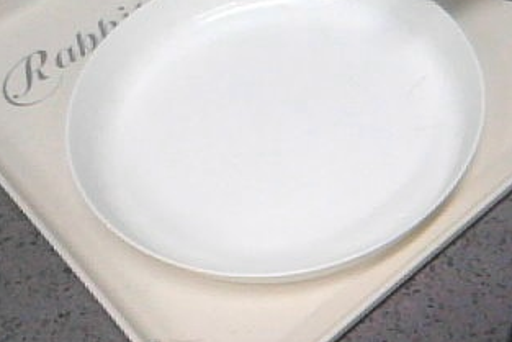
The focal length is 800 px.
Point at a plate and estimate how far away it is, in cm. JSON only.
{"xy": [280, 113], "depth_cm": 37.0}
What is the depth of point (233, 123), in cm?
36.9
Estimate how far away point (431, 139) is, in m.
0.353
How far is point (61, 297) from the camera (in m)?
0.328
